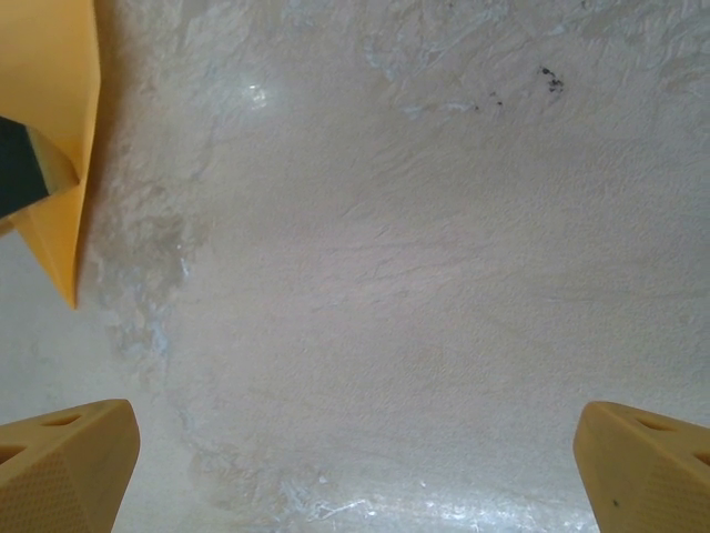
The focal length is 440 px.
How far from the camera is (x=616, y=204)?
0.445 ft

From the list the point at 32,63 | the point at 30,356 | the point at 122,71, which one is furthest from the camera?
the point at 30,356

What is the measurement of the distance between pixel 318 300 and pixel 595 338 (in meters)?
0.10

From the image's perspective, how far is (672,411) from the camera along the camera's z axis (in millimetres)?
130

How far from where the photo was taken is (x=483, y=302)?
0.15 metres

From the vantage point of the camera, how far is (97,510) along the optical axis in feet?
0.27

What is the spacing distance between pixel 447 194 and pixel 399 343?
5.9 cm

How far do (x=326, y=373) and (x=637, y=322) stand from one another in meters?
0.12

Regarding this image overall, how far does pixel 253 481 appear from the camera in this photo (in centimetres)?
20.6

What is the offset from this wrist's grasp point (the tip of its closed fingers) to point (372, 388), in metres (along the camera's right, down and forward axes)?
(0.007, 0.016, 0.082)

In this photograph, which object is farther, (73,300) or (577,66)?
(73,300)

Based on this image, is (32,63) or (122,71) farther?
(32,63)

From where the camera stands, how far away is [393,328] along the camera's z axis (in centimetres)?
17.1

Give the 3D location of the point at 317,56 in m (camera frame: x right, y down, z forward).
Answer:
(-0.015, -0.088, 0.184)

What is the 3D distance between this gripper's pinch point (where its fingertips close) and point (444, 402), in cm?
7.8

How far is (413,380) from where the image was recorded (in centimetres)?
16.8

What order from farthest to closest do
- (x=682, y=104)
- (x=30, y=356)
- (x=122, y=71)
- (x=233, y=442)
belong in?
(x=30, y=356)
(x=122, y=71)
(x=233, y=442)
(x=682, y=104)

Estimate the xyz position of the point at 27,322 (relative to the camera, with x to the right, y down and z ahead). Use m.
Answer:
(-0.222, 0.040, 0.296)

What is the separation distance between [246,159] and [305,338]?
8.7cm

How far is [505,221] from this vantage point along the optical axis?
0.15 metres

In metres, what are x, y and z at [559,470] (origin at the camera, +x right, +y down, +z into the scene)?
(0.069, 0.069, 0.144)

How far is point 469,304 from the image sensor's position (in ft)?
0.52

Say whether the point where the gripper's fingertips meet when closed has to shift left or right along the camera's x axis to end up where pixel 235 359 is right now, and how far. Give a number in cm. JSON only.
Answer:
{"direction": "left", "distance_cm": 5.7}

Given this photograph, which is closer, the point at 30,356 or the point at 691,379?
the point at 691,379

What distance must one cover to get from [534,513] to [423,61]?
16.6cm

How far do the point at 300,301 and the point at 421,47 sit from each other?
0.11 meters

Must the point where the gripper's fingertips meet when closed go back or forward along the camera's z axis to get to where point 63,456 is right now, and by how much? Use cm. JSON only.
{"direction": "back", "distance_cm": 2.1}
